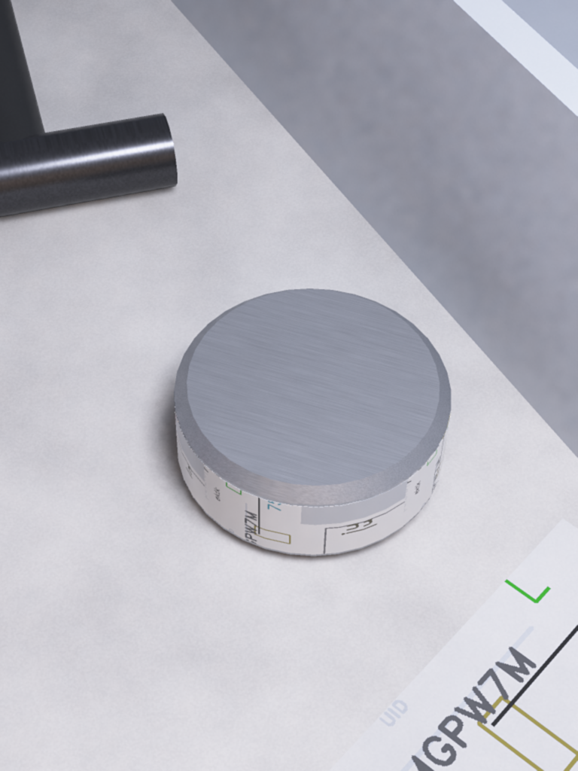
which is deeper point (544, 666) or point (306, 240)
point (306, 240)
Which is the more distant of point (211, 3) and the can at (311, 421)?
point (211, 3)
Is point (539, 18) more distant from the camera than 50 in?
nope
